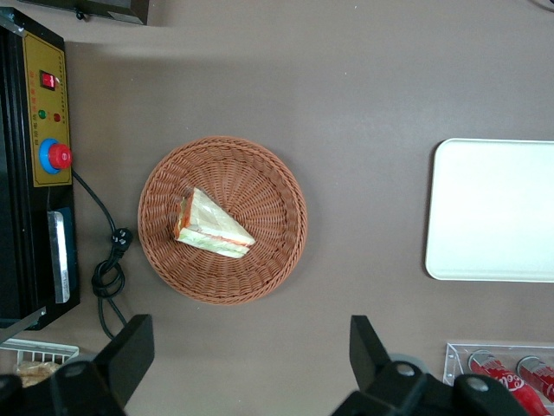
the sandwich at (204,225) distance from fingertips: 370 mm.
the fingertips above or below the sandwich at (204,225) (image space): Below.
